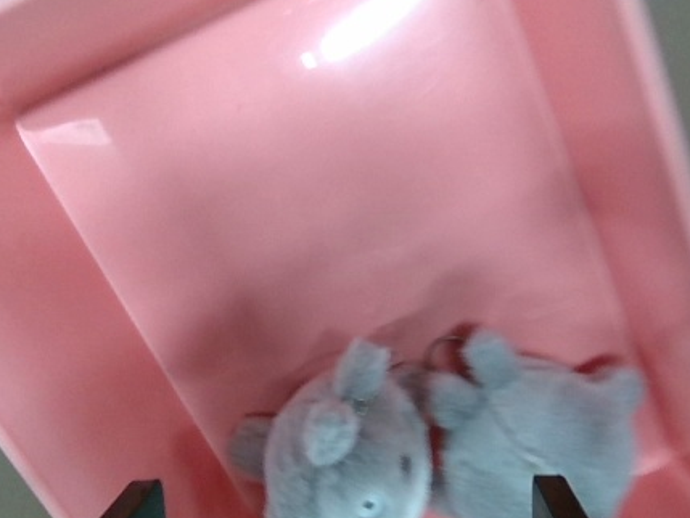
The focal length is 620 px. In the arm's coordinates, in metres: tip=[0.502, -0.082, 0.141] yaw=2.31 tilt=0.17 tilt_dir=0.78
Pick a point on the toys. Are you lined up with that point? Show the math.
Toys: pixel (356, 491)
Where the gripper would land: (357, 354)
Offset right in the image ~ -0.001 m
Offset up in the image ~ -0.049 m
Image right, in the arm's axes = (cos(yaw), sin(yaw)) = (cos(2.31), sin(2.31)) = (-0.674, 0.739)
Image up, in the arm's axes = (-sin(yaw), cos(yaw)) = (-0.739, -0.674)
Move = offset right * image right + offset up * image up = -0.001 * (-0.674, 0.739) + (-0.049) * (-0.739, -0.674) = (0.037, 0.032) m
New position = tip + move = (0.502, -0.082) + (0.037, 0.032) = (0.539, -0.050) m
Length of the move = sqrt(0.037**2 + 0.032**2) = 0.049 m
Lined up (within 0.02 m)? 0.049 >= 0.02, so no
